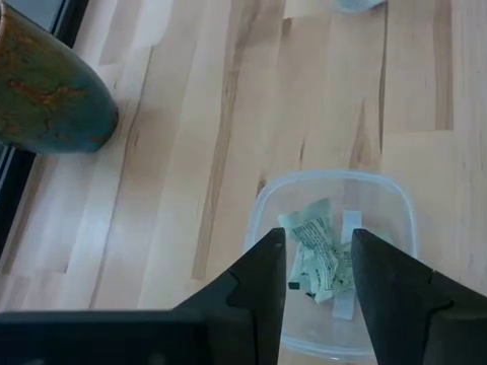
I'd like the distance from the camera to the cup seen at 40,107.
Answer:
238mm
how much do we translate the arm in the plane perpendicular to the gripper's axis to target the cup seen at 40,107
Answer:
left by 194mm and up by 28mm
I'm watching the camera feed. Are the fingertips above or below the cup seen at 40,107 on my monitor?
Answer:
below
